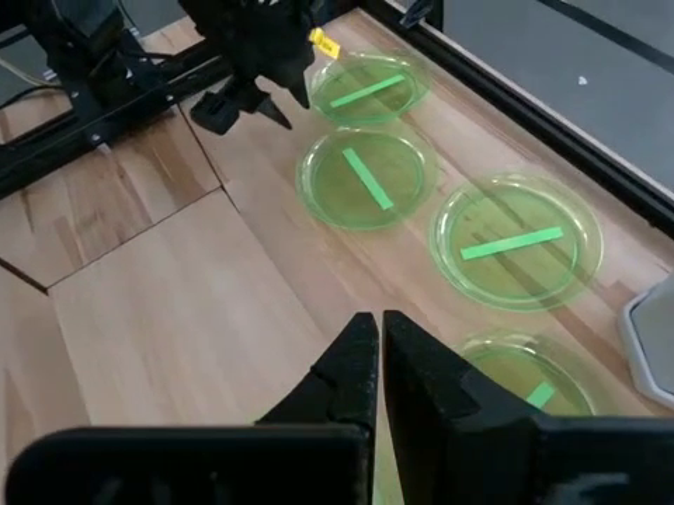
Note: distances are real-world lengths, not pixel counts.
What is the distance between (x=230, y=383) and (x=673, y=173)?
5.440ft

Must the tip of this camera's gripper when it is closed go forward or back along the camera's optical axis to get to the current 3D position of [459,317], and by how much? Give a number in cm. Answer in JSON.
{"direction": "forward", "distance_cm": 30.9}

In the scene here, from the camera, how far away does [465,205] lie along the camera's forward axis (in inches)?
18.80

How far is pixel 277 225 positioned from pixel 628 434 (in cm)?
47.4

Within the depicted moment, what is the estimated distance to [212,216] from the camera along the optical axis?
461mm

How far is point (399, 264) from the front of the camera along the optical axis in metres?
0.454

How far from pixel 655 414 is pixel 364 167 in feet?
1.164

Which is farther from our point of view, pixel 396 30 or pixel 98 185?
pixel 396 30

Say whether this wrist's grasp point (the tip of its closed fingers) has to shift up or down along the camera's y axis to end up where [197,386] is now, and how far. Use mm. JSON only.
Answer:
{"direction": "down", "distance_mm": 92}

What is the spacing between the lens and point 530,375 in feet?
1.258

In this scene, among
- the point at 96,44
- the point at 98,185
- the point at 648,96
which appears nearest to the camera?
the point at 96,44

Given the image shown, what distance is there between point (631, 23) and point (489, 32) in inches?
22.16

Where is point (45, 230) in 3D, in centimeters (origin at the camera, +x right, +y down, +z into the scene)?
(-35.0, -2.6, 54.3)

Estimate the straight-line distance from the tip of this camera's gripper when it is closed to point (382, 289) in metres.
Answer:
0.336

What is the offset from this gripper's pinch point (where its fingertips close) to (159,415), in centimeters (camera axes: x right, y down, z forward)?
(-15.4, 11.4, 25.7)

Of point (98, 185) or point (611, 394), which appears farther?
point (98, 185)

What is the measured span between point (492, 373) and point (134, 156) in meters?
0.496

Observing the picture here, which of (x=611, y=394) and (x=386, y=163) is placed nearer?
(x=611, y=394)

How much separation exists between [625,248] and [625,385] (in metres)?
0.131

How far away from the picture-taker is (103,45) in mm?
527

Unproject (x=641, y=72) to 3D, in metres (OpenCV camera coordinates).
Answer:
(1.151, -0.684, 1.716)

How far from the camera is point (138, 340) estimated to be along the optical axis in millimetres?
403

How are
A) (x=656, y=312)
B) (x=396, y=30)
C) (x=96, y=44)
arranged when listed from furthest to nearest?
(x=396, y=30), (x=96, y=44), (x=656, y=312)

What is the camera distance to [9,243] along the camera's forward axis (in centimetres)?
54.3

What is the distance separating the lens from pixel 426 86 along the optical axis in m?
0.575

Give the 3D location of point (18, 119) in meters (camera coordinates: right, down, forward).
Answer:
(-0.463, -0.193, 0.656)

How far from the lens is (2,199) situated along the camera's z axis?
58.2 cm
